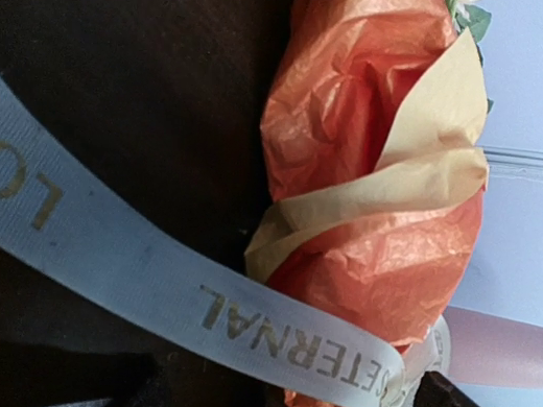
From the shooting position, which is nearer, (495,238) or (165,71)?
(165,71)

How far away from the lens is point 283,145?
0.123m

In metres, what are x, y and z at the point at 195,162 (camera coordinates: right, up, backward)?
(-0.022, 0.012, -0.102)

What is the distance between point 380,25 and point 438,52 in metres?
0.024

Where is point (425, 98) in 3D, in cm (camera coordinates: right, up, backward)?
(5.2, 3.6, -10.8)

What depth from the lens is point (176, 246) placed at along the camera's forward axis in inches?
3.60

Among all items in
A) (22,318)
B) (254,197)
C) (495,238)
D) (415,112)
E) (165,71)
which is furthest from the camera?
(495,238)

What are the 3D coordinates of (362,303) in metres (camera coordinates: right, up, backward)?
(0.028, -0.031, -0.105)

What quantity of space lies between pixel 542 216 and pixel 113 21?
2.772ft

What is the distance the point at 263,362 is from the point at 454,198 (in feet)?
0.253

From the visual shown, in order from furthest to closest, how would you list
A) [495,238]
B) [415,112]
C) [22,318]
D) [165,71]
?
[495,238] → [415,112] → [165,71] → [22,318]

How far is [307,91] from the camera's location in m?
0.113

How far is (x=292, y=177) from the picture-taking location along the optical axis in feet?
0.409

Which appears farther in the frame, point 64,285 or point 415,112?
point 415,112

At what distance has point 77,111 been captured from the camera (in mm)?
68

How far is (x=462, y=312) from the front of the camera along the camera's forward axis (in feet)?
1.508

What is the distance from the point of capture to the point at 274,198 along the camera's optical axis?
12.7cm

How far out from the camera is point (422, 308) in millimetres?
110

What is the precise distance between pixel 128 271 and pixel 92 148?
0.031 m

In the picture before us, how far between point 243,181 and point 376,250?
51mm

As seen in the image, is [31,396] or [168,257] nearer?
[31,396]

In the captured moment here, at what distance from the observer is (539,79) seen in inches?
18.07

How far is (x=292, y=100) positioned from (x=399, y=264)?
0.211 ft
